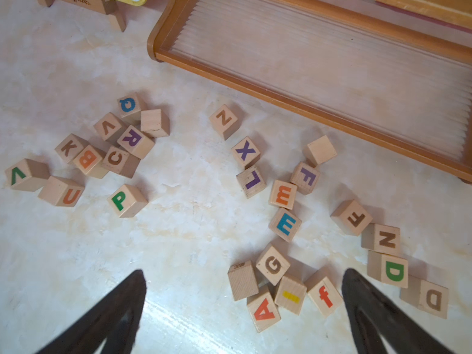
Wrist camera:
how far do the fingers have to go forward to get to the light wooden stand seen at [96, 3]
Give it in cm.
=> 32
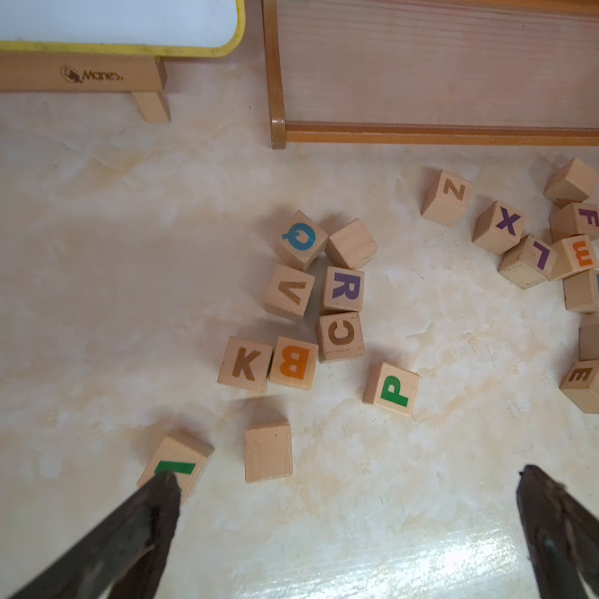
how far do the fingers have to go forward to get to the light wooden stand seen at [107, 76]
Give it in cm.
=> 21
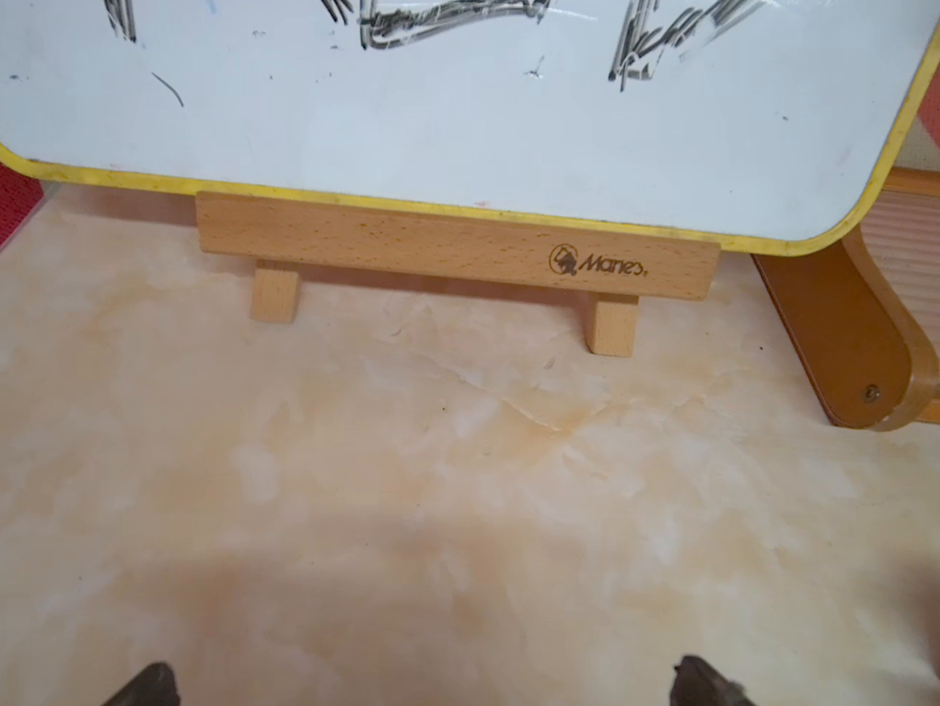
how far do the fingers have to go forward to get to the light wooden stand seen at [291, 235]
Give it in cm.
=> 12
